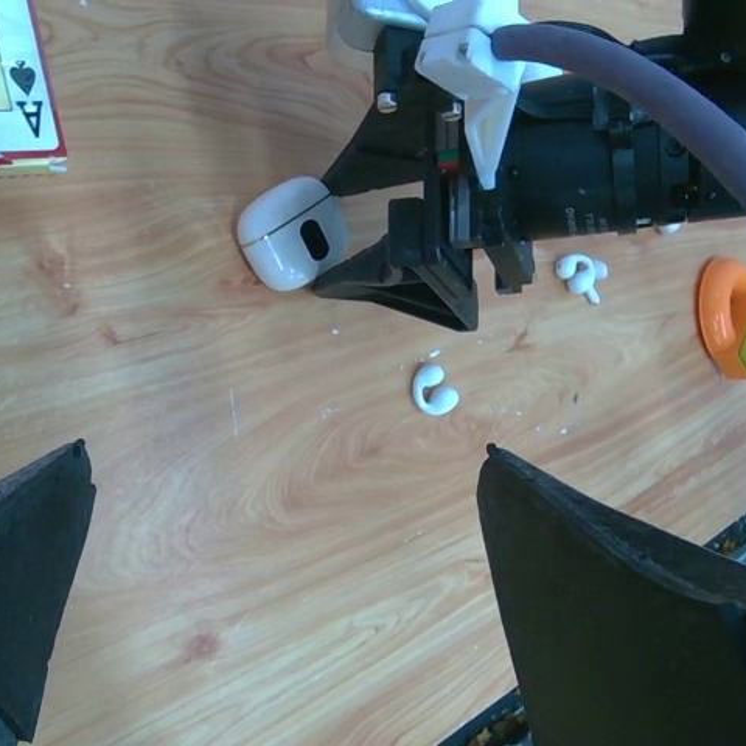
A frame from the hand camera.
In this image, is the earbud at pixel [445, 397] less than 6 inches from the tips of the fingers? Return a boolean.
False
